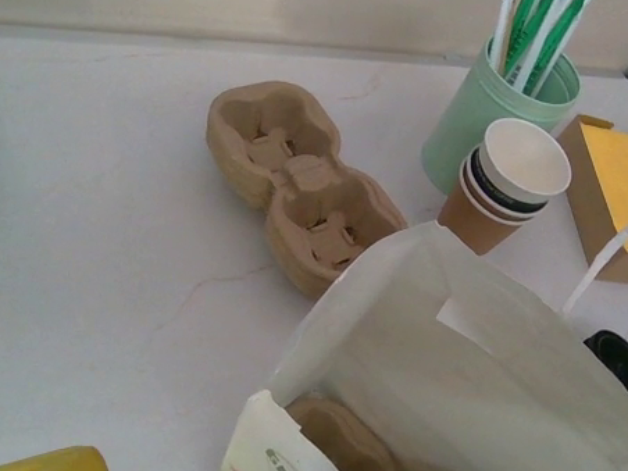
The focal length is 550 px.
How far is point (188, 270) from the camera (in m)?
0.475
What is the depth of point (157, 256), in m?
0.472
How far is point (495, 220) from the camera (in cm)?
49.7
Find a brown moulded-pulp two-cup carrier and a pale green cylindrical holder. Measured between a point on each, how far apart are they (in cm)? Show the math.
Brown moulded-pulp two-cup carrier: at (275, 142), depth ≈ 52.7 cm
Pale green cylindrical holder: at (485, 97), depth ≈ 51.4 cm
Gap in the image plane ≈ 20.4 cm
Depth gap = 52.7 − 51.4 = 1.3 cm
Total distance = √(gap in the image plane² + depth gap²) = √(20.4² + 1.3²) = 20.4 cm
